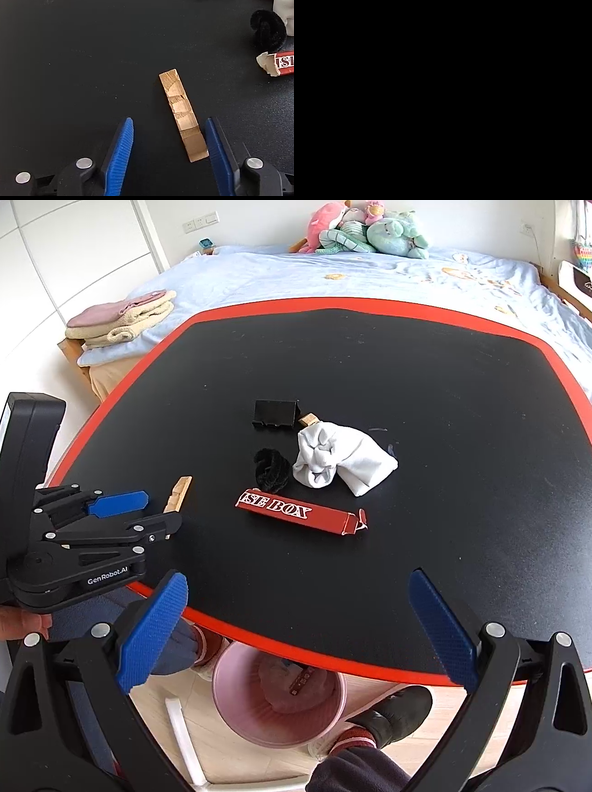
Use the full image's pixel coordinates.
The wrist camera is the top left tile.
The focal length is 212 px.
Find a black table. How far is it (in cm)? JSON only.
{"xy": [80, 31], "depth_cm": 15.5}
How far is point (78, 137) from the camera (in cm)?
12.1
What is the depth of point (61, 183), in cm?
6.3
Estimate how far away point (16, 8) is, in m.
0.17
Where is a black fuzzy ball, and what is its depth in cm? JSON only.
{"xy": [269, 31], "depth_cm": 14.0}
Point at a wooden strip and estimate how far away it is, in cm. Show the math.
Location: (182, 115)
Edge pixels: (166, 71), (200, 159)
Size in pixels = √((200 - 166)² + (159 - 71)²) = 94 px
Real size ≈ 6.0 cm
Depth = focal length · real size / size in pixels = 212 · 6.0 / 94 = 13.5 cm
